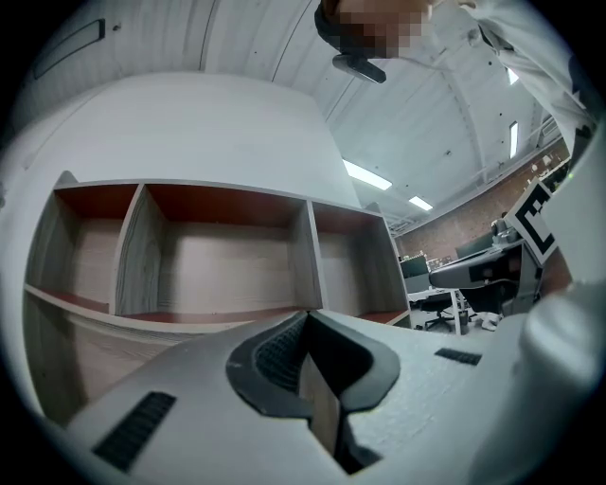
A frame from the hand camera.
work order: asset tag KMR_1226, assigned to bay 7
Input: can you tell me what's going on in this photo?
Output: it's a fisheye view from a gripper facing an open wooden unit with empty compartments, with a person overhead and an office area off to the right.
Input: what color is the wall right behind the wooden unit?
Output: it's white.
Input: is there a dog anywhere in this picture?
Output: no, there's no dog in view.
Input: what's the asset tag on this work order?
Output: KMR_1226
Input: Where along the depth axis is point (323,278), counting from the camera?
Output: 23.8 centimeters
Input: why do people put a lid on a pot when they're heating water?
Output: it keeps the heat in so the water boils faster.
